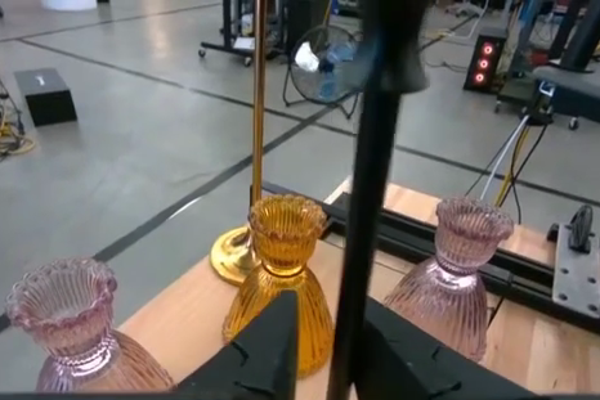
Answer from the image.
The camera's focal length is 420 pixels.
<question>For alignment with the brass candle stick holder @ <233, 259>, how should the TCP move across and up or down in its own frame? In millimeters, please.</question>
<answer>Left by 47 millimeters; down by 63 millimeters.</answer>
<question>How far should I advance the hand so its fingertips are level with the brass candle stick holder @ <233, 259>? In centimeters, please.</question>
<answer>About 18.0 centimeters.</answer>
